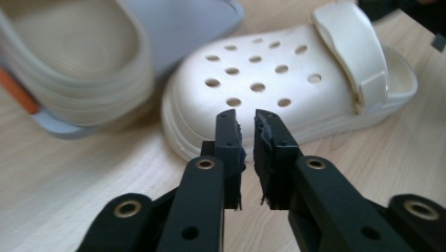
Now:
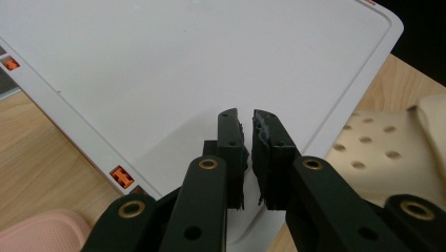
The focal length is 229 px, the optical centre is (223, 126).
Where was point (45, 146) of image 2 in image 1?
out of view
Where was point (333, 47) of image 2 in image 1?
out of view
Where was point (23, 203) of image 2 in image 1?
out of view
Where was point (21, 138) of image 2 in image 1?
out of view
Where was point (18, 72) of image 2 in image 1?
out of view
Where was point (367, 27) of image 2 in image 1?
out of view
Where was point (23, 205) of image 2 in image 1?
out of view
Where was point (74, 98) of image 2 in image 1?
out of view
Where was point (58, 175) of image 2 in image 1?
out of view
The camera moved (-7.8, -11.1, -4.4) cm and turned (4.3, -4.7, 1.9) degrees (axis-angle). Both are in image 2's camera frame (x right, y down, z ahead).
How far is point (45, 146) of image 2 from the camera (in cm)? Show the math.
Match in image 1: out of view, so can't triangulate
Depth ≈ 26.2 cm
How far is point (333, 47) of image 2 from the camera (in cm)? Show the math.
Match in image 1: out of view, so can't triangulate
Depth ≈ 16.1 cm
